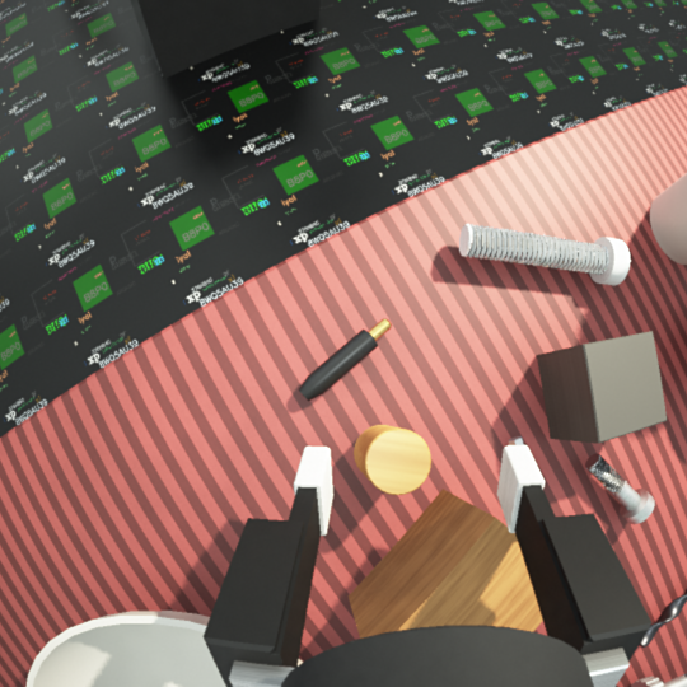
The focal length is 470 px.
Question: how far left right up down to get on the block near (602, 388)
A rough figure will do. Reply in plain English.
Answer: For the TCP to aim directly at the block near (602, 388), the required in-plane correction is 8 cm right and 2 cm up.

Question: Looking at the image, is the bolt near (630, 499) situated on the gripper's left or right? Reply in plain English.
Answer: To line up with the bolt near (630, 499), the gripper must shift right.

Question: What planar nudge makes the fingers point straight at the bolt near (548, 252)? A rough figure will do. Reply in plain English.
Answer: Depth aside, aligning with the bolt near (548, 252) needs a move of 7 cm right and 7 cm up.

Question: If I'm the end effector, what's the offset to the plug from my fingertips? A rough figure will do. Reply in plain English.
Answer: Expressed in the hand's own frame, the displacement to the plug is 3 cm left, 3 cm up and 4 cm forward.

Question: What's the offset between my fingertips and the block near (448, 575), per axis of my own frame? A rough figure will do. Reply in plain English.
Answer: Seen from the gripper's frame, the fingertips reach the block near (448, 575) by moving 1 cm right, 2 cm down and 3 cm back.

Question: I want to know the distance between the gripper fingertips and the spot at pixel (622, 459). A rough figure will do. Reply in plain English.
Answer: The spot at pixel (622, 459) lies roughly 14 cm from the fingertips.

